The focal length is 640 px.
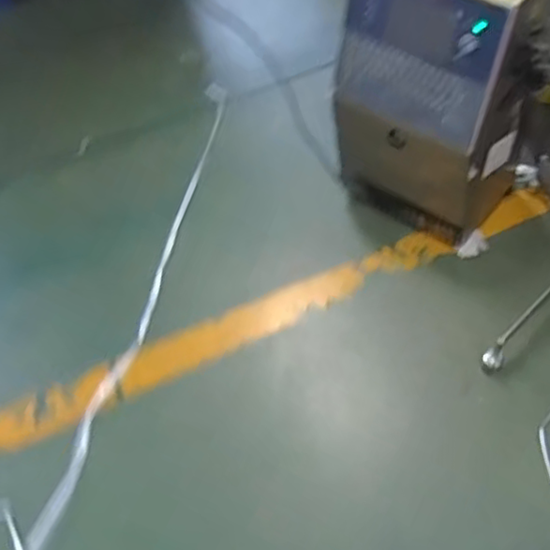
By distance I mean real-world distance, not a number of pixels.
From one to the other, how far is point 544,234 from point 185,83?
3.500 feet

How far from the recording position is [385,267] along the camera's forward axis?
5.160 ft

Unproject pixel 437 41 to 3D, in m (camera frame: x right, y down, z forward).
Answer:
(0.313, -0.428, 1.273)

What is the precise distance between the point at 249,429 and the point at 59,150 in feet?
3.135

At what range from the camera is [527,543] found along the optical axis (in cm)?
107.2

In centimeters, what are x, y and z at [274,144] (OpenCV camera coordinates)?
(1.3, -33.2, 186.0)

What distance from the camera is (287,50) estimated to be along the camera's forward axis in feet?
6.539

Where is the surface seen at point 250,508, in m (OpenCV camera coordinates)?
(-0.049, 0.459, 1.229)

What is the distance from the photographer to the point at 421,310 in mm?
1421

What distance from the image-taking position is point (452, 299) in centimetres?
143.2

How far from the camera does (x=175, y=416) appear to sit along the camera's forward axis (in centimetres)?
129.9

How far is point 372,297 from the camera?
145.1 cm

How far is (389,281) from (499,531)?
2.012 ft

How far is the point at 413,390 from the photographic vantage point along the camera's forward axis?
4.337 feet

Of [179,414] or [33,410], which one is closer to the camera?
[179,414]

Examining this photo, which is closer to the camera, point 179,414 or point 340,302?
point 179,414

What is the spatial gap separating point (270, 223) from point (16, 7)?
0.906 meters

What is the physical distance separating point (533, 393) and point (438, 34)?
0.730 m

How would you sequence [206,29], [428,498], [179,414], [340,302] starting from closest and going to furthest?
[428,498], [179,414], [340,302], [206,29]

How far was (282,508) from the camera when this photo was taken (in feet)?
4.025

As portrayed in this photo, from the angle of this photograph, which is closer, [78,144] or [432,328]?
[432,328]

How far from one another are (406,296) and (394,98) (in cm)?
40.9

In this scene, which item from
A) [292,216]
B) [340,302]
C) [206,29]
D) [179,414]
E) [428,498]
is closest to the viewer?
[428,498]
